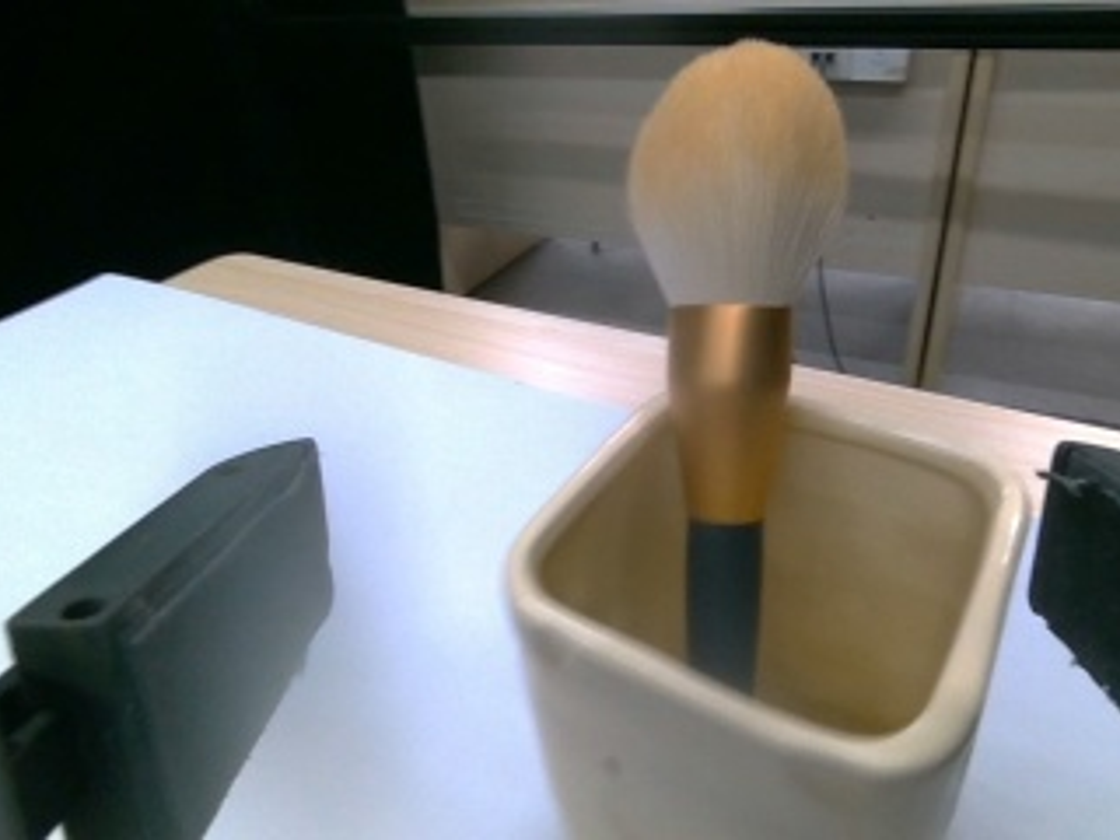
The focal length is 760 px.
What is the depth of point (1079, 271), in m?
1.256
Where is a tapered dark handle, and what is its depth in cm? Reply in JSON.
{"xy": [722, 551], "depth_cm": 16.2}
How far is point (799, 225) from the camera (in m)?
0.152
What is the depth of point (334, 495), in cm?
33.4
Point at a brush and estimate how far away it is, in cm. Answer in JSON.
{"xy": [740, 166], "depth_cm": 14.4}
